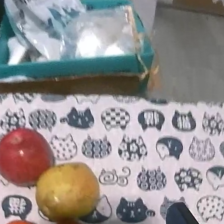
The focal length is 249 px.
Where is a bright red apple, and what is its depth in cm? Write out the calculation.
Location: (23, 156)
Endpoints: (2, 176), (42, 135)
Apparent size = sqrt((42 - 2)^2 + (176 - 135)^2) = 57 px
Real size ≈ 6.9 cm
Depth = focal length * real size / apparent size = 249 * 6.9 / 57 = 30.1 cm
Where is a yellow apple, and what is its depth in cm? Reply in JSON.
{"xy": [68, 196], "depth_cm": 24.5}
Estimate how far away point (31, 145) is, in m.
0.28
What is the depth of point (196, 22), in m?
1.29
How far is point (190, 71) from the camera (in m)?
1.01
